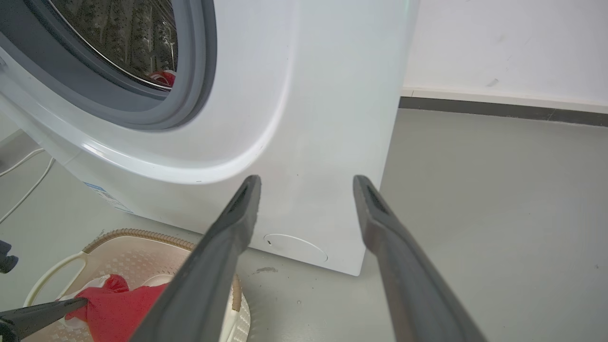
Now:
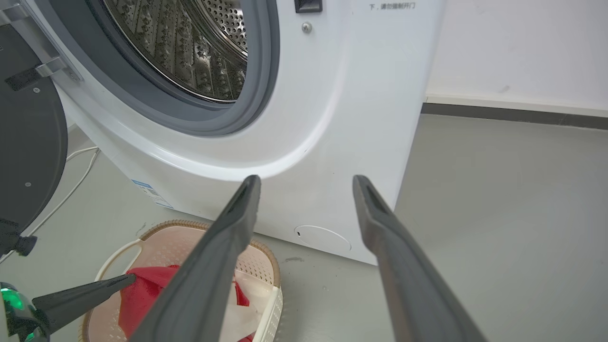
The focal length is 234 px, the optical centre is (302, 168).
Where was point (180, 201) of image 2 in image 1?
[137, 206]
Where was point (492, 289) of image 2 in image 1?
[482, 299]
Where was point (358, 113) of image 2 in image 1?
[319, 97]
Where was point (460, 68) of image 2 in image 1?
[446, 59]
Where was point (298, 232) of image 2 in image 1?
[268, 241]
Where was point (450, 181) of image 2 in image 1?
[436, 180]
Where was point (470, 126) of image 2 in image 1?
[457, 121]
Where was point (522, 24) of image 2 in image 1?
[512, 12]
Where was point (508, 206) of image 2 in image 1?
[498, 207]
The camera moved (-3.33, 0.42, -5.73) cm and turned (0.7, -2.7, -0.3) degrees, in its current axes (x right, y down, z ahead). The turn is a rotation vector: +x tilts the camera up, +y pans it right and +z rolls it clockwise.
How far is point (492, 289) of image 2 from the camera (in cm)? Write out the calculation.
Match in image 1: (482, 299)
Lens distortion: too large to triangulate
Estimated depth ≈ 43.6 cm
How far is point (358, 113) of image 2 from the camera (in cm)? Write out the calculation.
Match in image 1: (319, 97)
Lens distortion: small
With the camera's turn undone = (319, 97) rotated by (-0.7, 2.7, 0.3) degrees = (330, 100)
Parallax in x = 330 - 358 = -28 px
Pixels from centre = 330 - 302 = 28 px
Depth = (focal length * move right - pixels from centre * move ahead) / parallax = (234 * (-3.33) - 28 * (-5.73)) / (-28) = (-779.22 - (-160.44)) / (-28) = -618.78 / (-28) = 22.1 cm
